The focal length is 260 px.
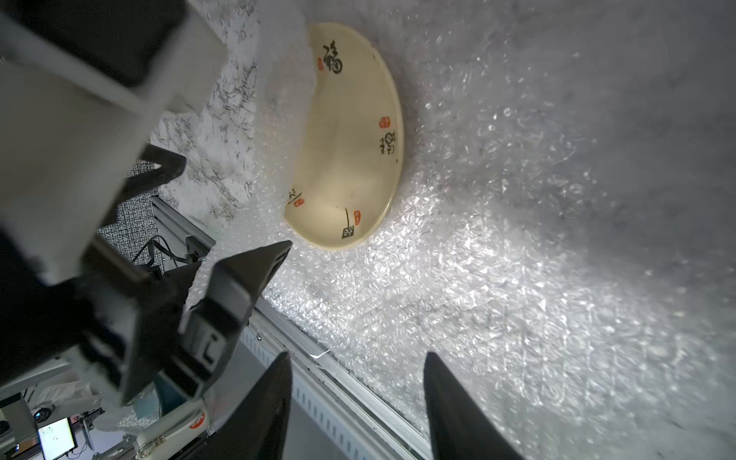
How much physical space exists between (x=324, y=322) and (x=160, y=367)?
165 mm

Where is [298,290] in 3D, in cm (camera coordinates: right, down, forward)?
(-6.7, 6.9, 28.6)

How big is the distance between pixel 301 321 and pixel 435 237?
193mm

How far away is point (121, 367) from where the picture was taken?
0.318ft

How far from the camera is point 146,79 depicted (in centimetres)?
7.0

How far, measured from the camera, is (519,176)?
138mm

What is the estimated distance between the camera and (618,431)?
5.17 inches

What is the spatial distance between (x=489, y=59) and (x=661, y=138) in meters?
0.080

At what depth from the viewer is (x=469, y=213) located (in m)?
0.157

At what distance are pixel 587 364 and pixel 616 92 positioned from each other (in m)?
0.124

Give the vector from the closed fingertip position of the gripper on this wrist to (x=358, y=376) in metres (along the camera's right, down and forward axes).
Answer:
(-0.001, 0.088, 0.154)

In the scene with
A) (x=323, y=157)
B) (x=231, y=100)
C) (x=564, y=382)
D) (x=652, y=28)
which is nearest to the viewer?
(x=652, y=28)

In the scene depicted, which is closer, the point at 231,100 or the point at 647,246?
the point at 647,246

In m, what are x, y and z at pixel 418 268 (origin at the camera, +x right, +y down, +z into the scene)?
(0.044, 0.031, 0.187)

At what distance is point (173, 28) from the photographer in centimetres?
7.1

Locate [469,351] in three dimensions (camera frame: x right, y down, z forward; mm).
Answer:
(75, 81, 173)

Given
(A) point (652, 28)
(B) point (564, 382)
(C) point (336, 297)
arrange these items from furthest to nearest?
(C) point (336, 297)
(B) point (564, 382)
(A) point (652, 28)

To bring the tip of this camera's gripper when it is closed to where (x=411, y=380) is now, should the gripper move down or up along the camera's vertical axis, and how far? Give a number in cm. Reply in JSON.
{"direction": "down", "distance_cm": 6.9}

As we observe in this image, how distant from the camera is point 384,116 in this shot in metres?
0.174

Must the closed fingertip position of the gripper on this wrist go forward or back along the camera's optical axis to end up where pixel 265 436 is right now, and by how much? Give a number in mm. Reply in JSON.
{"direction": "back", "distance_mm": 22}

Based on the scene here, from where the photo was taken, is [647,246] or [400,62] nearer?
[647,246]

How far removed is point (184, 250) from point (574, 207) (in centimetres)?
58.9

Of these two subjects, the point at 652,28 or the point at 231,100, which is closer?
the point at 652,28

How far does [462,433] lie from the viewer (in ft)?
0.205

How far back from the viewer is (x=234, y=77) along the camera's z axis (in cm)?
29.0

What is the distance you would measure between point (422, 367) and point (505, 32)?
0.686 ft

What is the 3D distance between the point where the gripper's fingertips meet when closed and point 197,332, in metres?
0.072
